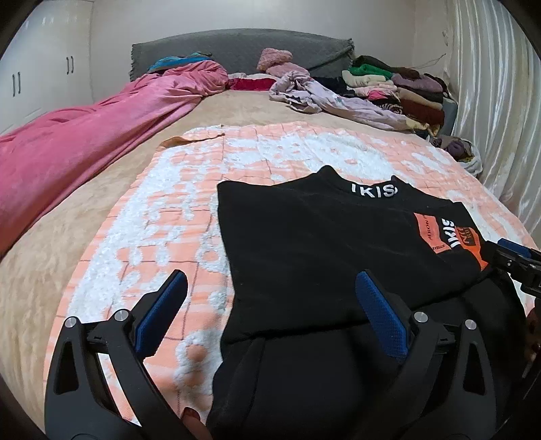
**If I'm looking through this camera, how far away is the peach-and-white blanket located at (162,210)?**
Approximately 24.0 cm.

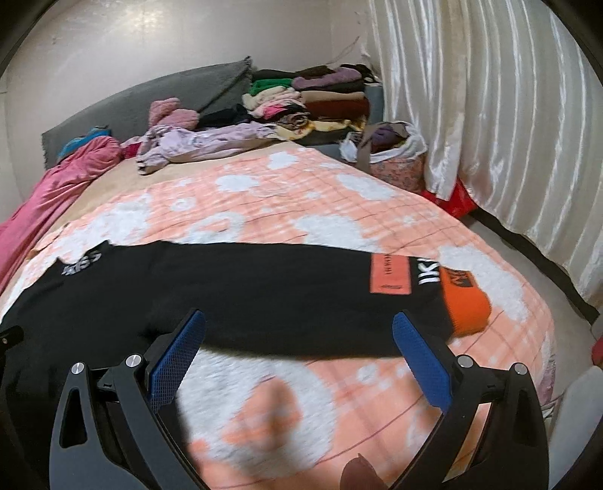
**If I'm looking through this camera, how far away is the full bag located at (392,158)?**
Approximately 122.7 cm.

